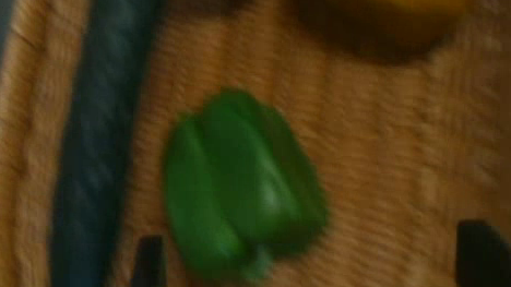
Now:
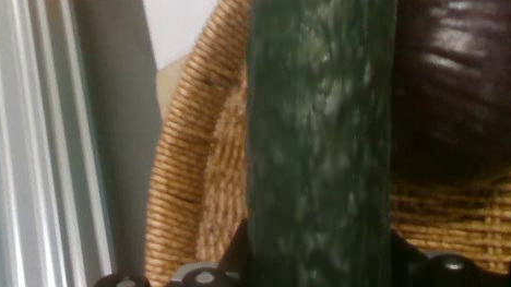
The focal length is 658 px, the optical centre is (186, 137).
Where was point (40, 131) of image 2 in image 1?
out of view
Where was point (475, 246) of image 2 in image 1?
[221, 32]
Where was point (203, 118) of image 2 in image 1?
out of view
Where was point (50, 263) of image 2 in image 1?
out of view
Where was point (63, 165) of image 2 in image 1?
out of view
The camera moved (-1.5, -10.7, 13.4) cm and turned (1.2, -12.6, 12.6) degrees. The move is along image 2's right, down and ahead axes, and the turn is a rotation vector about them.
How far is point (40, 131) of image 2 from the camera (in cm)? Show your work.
Match in image 1: out of view, so can't triangulate
Depth by eye ~ 41.8 cm
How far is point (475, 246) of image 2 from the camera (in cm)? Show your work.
Match in image 1: (221, 32)
Lens distortion: small
With the camera's turn undone = (221, 32) rotated by (-1.2, 12.6, -12.6) degrees = (345, 21)
Shift in y = 21 - 246 = -225 px
Pixels from centre = 21 - 137 = -116 px
Depth = (focal length * move down - pixels from centre * move ahead) / shift = (658 * (-10.7) - (-116) * 13.4) / (-225) = (-7040.6 - (-1554.4)) / (-225) = -5486.2 / (-225) = 24.4 cm
